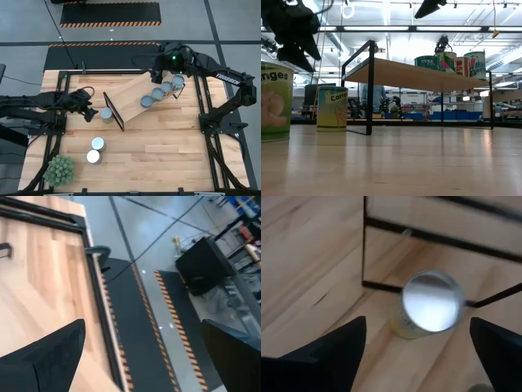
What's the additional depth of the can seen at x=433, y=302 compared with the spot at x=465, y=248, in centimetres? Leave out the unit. 3.1
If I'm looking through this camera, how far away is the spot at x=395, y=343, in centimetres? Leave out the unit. 25.6
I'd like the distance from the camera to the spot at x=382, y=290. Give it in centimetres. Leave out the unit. 27.8
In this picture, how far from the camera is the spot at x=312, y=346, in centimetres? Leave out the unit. 6.8
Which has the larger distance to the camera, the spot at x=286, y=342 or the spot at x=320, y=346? spot at x=286, y=342
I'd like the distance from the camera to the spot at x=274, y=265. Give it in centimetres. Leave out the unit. 26.3
